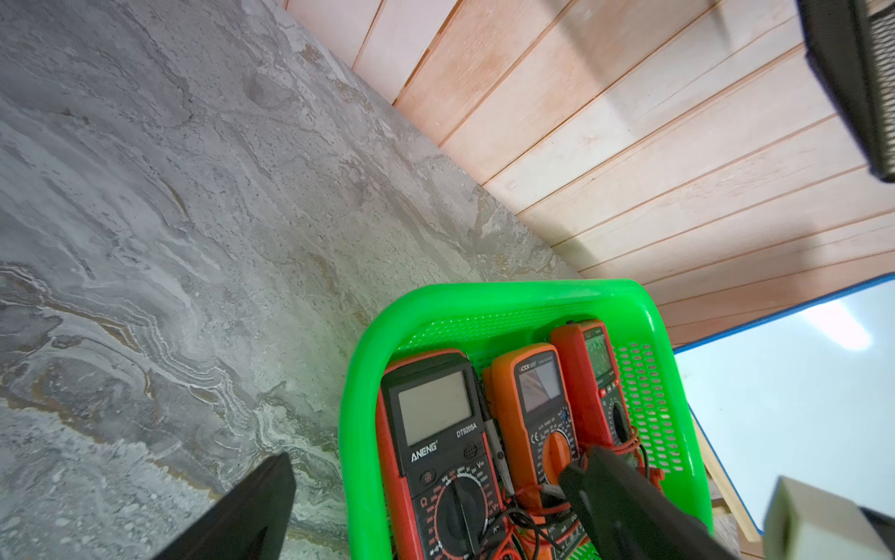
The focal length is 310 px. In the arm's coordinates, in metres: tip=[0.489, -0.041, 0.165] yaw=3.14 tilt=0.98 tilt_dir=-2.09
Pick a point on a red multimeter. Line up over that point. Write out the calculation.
Red multimeter: at (439, 479)
Spot straight below the gripper: (368, 446)
Offset right in the picture: about 0.078 m
Offset up in the picture: about -0.029 m
Picture right, in the arm's axes = (cos(yaw), sin(yaw)) = (cos(3.14), sin(3.14)) = (-1.000, 0.002)
Picture up, in the arm's axes = (-sin(yaw), cos(yaw)) = (-0.002, -1.000)
Move = offset right * picture right + offset up * picture up = 0.078 * (-1.000, 0.002) + (-0.029) * (-0.002, -1.000) = (-0.078, 0.029) m
Target = tip + move = (0.489, -0.041) + (-0.078, 0.029) = (0.411, -0.012) m
Distance to move = sqrt((-0.078)^2 + 0.029^2) = 0.083 m
Already lined up (within 0.02 m)? 0.083 >= 0.02, so no
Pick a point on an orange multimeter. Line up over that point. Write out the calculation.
Orange multimeter: at (529, 407)
Spot straight below the gripper: (368, 446)
Offset right in the picture: about 0.165 m
Offset up in the picture: about 0.012 m
Picture right, in the arm's axes = (cos(yaw), sin(yaw)) = (cos(3.14), sin(3.14)) = (-1.000, 0.002)
Picture up, in the arm's axes = (-sin(yaw), cos(yaw)) = (-0.002, -1.000)
Move = offset right * picture right + offset up * picture up = 0.165 * (-1.000, 0.002) + 0.012 * (-0.002, -1.000) = (-0.165, -0.012) m
Target = tip + move = (0.489, -0.041) + (-0.165, -0.012) = (0.324, -0.053) m
Distance to move = sqrt((-0.165)^2 + (-0.012)^2) = 0.165 m
Already lined up (within 0.02 m)? 0.165 >= 0.02, so no
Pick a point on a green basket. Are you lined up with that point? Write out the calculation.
Green basket: at (501, 313)
Spot straight below the gripper: (368, 446)
Offset right in the picture: about 0.100 m
Offset up in the picture: about 0.071 m
Picture right, in the arm's axes = (cos(yaw), sin(yaw)) = (cos(3.14), sin(3.14)) = (-1.000, 0.002)
Picture up, in the arm's axes = (-sin(yaw), cos(yaw)) = (-0.002, -1.000)
Move = offset right * picture right + offset up * picture up = 0.100 * (-1.000, 0.002) + 0.071 * (-0.002, -1.000) = (-0.100, -0.071) m
Target = tip + move = (0.489, -0.041) + (-0.100, -0.071) = (0.389, -0.112) m
Distance to move = sqrt((-0.100)^2 + (-0.071)^2) = 0.123 m
Lined up (within 0.02 m)? 0.123 >= 0.02, so no
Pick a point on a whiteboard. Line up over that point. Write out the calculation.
Whiteboard: at (788, 381)
Spot straight below the gripper: (368, 446)
Offset right in the picture: about 0.436 m
Offset up in the picture: about 0.035 m
Picture right, in the arm's axes = (cos(yaw), sin(yaw)) = (cos(3.14), sin(3.14)) = (-1.000, 0.002)
Picture up, in the arm's axes = (-sin(yaw), cos(yaw)) = (-0.002, -1.000)
Move = offset right * picture right + offset up * picture up = 0.436 * (-1.000, 0.002) + 0.035 * (-0.002, -1.000) = (-0.436, -0.034) m
Target = tip + move = (0.489, -0.041) + (-0.436, -0.034) = (0.053, -0.075) m
Distance to move = sqrt((-0.436)^2 + (-0.034)^2) = 0.437 m
Already lined up (within 0.02 m)? 0.437 >= 0.02, so no
